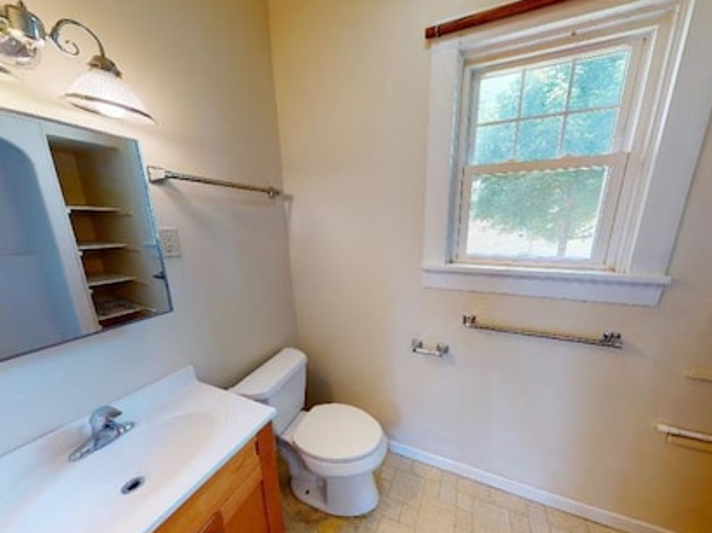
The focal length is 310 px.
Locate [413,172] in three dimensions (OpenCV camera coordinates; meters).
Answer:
(0.26, -0.41, 1.37)

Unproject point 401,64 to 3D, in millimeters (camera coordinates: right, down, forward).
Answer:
(201, -833, 1329)

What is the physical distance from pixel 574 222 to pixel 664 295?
1.31ft

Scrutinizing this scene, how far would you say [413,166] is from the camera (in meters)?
1.37

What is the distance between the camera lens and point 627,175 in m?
1.08

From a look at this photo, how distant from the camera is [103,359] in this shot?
1.01 meters

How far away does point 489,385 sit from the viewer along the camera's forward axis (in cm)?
141

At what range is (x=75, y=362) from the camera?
3.12 feet

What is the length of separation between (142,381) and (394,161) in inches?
51.2

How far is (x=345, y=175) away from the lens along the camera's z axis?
60.1 inches

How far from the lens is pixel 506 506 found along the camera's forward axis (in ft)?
4.59

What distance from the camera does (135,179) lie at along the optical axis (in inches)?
41.8

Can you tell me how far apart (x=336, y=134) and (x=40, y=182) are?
1046mm

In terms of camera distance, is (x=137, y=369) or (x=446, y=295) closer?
(x=137, y=369)

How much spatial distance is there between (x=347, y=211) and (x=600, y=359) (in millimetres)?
1277

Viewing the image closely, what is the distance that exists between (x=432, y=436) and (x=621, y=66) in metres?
1.82

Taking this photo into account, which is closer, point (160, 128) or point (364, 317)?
point (160, 128)

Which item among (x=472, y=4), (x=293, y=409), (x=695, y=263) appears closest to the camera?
(x=695, y=263)

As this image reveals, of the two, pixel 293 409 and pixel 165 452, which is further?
pixel 293 409

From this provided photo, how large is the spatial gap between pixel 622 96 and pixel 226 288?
172 centimetres

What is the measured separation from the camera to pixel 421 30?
4.17ft

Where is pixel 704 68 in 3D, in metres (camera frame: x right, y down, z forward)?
(1.05, -0.59, 0.89)

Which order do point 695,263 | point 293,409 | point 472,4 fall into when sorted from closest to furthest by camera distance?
point 695,263
point 472,4
point 293,409
